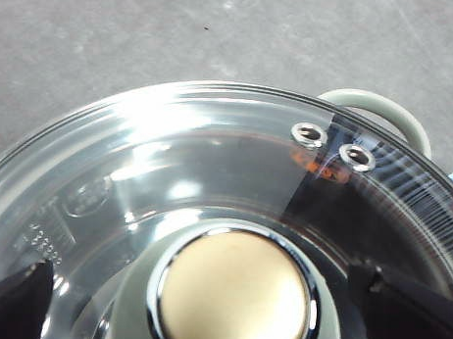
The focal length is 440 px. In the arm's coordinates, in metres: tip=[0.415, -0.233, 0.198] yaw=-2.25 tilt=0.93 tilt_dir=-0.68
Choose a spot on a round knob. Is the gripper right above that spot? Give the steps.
Round knob: pixel (234, 310)
Spot straight below the gripper: (202, 270)
Gap right in the image ≈ 0.008 m
Gap up in the image ≈ -0.015 m
Image right, in the arm's axes = (cos(yaw), sin(yaw)) = (cos(-2.25), sin(-2.25)) = (-0.628, -0.778)
Image up, in the arm's axes = (-sin(yaw), cos(yaw)) = (0.778, -0.628)
Move = gap right × image right + gap up × image up = 0.008 × (-0.628, -0.778) + (-0.015) × (0.778, -0.628) = (-0.017, 0.003) m
Goal = tip + move = (0.415, -0.233) + (-0.017, 0.003) = (0.398, -0.230) m
Distance to move = √((-0.017)² + 0.003²) = 0.017 m
Lined up (within 0.02 m)? 0.017 < 0.02, so yes
